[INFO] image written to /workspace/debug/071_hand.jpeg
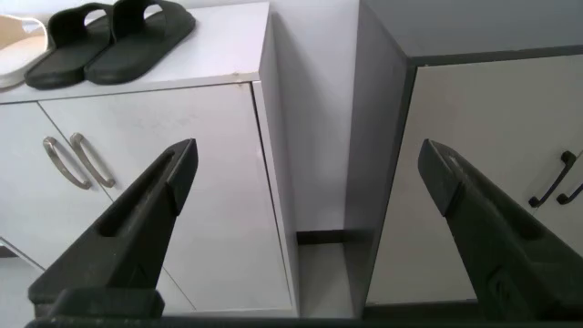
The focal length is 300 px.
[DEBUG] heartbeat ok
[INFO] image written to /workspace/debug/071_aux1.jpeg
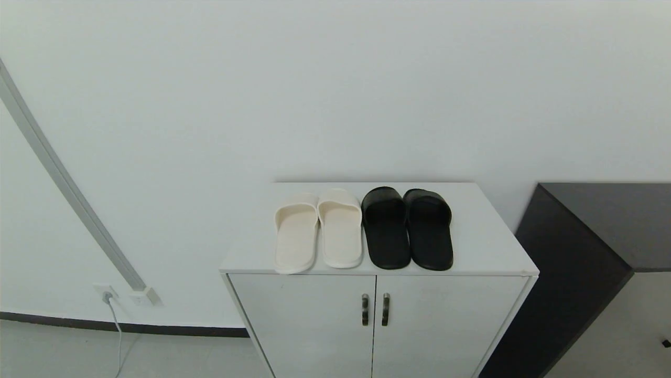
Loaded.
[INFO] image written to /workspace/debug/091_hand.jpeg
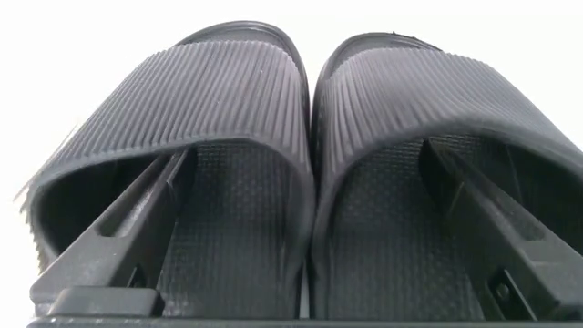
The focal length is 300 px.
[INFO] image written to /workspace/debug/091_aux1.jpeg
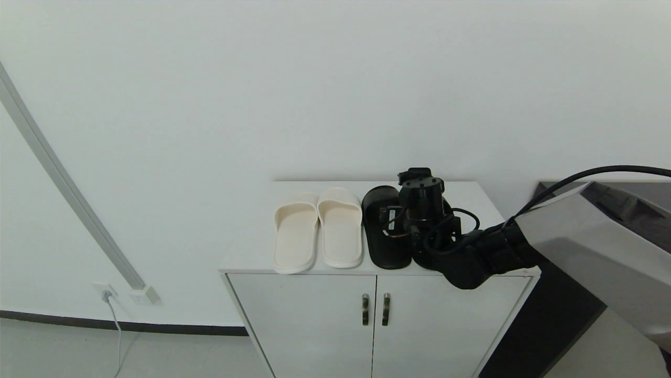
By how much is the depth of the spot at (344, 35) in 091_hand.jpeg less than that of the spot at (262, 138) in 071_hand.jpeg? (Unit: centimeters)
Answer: 28.7 cm
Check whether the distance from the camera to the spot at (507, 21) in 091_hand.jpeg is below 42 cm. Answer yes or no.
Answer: Yes
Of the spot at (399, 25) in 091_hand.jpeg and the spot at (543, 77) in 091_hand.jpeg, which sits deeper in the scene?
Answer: The spot at (543, 77) in 091_hand.jpeg
